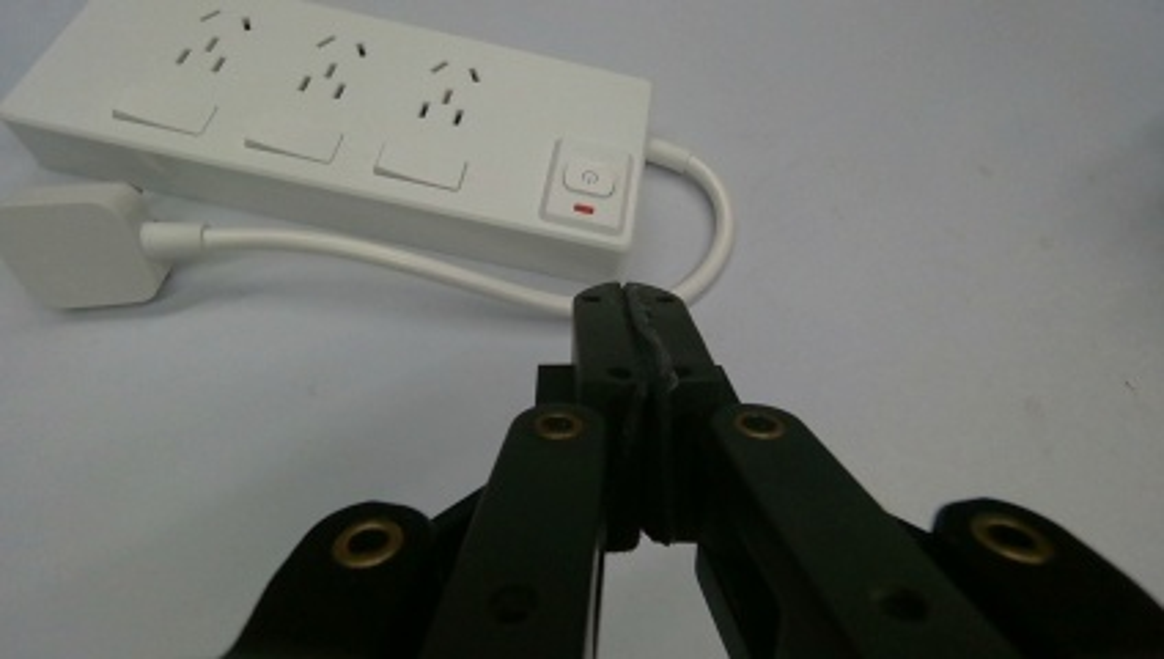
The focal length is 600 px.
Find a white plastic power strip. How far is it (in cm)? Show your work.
Position in the image: (317, 116)
Endpoints: (45, 56), (638, 186)
Apparent size = √((638 − 45)² + (186 − 56)²) = 607 px
Physical size ≈ 21.0 cm
Depth = focal length × physical size / apparent size = 600 × 21.0 / 607 = 20.8 cm
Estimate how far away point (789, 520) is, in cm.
6.0
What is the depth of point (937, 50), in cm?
31.6
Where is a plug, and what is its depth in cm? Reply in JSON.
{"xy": [75, 256], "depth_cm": 17.6}
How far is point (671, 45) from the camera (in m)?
0.29
